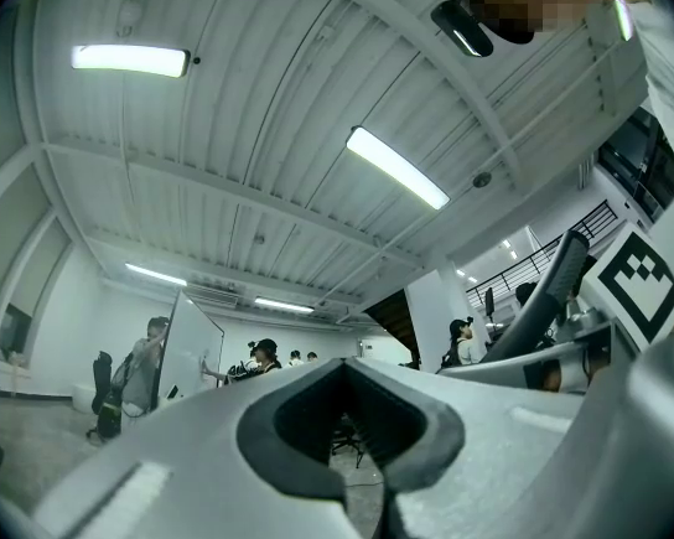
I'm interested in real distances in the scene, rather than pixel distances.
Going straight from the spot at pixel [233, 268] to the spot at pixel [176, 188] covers 5 ft.
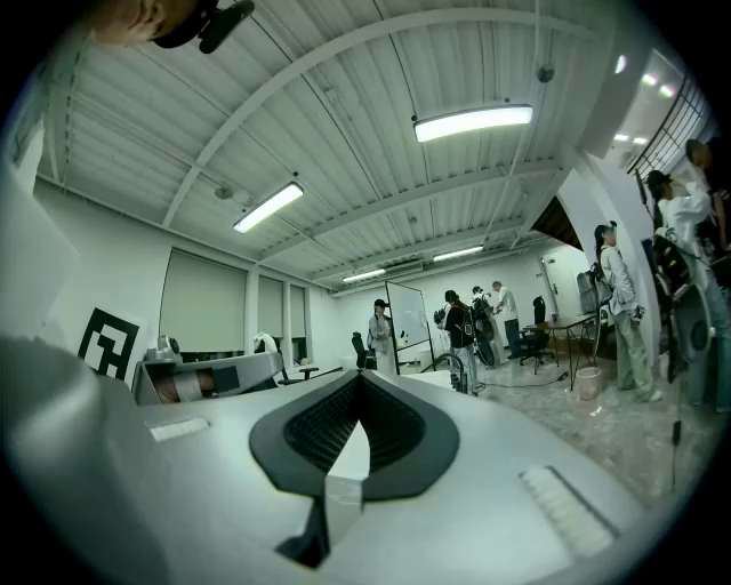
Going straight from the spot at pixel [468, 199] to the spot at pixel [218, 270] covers 15 ft.
